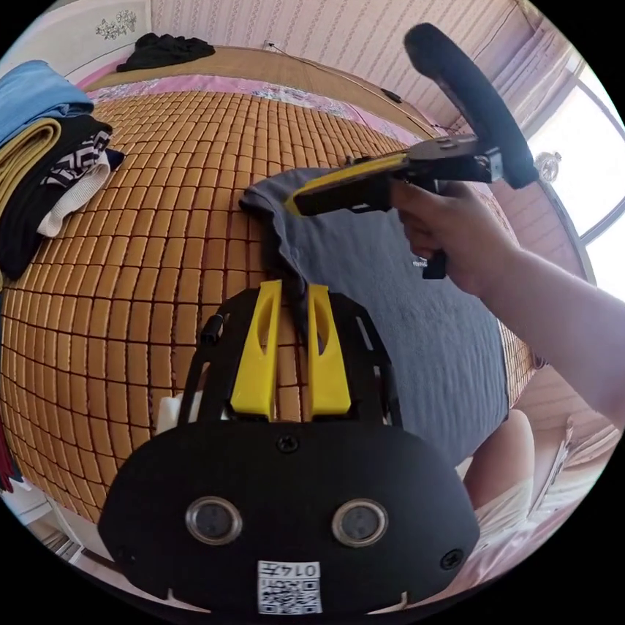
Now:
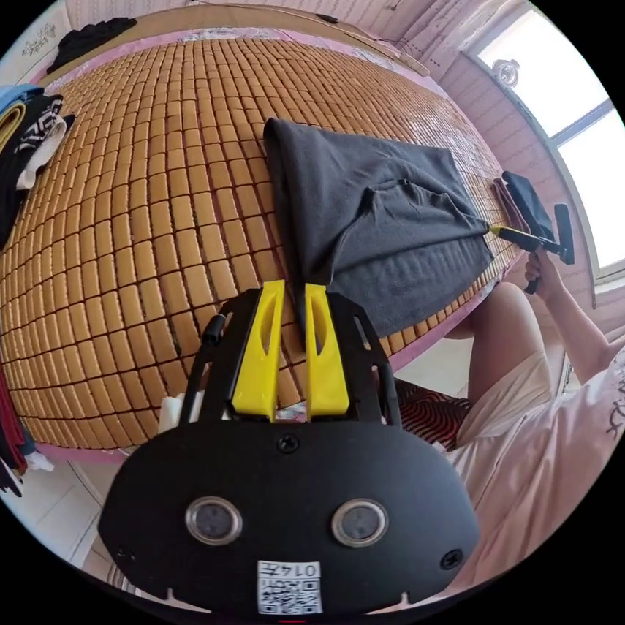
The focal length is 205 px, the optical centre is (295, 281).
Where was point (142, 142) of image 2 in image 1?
[196, 240]
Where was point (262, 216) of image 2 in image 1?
hidden
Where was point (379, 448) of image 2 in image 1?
on the gripper
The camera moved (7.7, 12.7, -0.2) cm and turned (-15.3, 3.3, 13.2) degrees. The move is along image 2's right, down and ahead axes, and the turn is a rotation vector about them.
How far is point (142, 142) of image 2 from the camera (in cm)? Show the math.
Match in image 1: (196, 240)
Lens distortion: too large to triangulate
Depth ≈ 21.2 cm
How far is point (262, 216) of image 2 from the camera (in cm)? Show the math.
Match in image 1: hidden, so can't triangulate
Depth ≈ 24.0 cm
